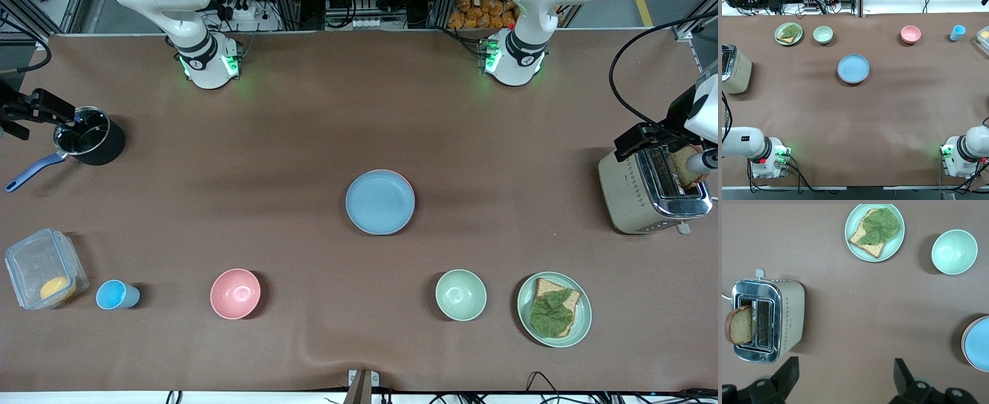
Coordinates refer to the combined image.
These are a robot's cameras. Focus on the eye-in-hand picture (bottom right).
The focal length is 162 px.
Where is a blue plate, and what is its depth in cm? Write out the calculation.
Location: (978, 343)
Edge pixels: (975, 320), (975, 367)
Size in pixels = 367 − 320 = 47 px
True size ≈ 16.4 cm
Depth = focal length × true size ÷ size in pixels = 162 × 16.4 ÷ 47 = 56.5 cm
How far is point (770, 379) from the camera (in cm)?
11.6
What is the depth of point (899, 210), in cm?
54.0
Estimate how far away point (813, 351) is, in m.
0.647
